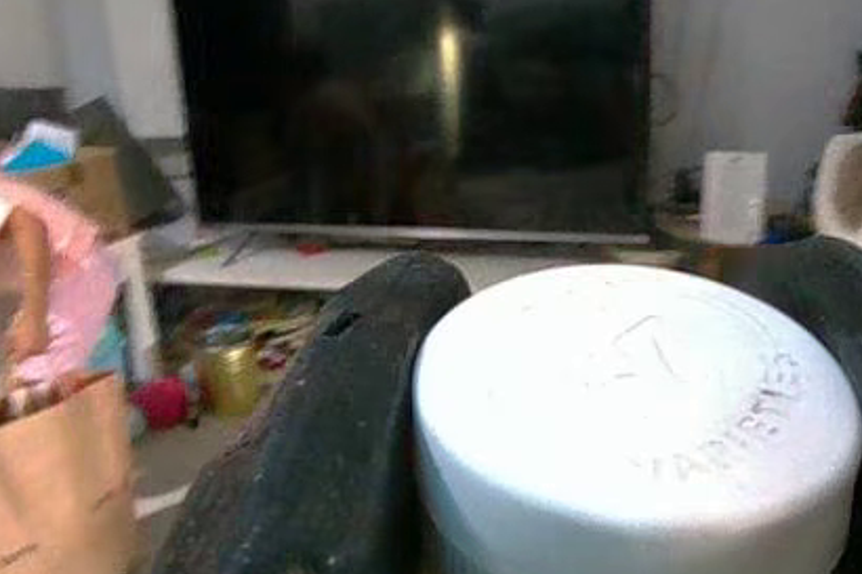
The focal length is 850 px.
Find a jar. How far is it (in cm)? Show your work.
Position in the image: (629, 522)
Edges: (422, 508), (847, 510)
Size in the image = sqrt((847 - 422)**2 + (510 - 508)**2) = 425 px
Physical size ~ 3.1 cm
Depth = focal length * physical size / size in the image = 850 * 3.1 / 425 = 6.2 cm
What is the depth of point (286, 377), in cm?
7.9
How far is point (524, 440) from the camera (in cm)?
6.2
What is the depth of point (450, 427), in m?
0.063
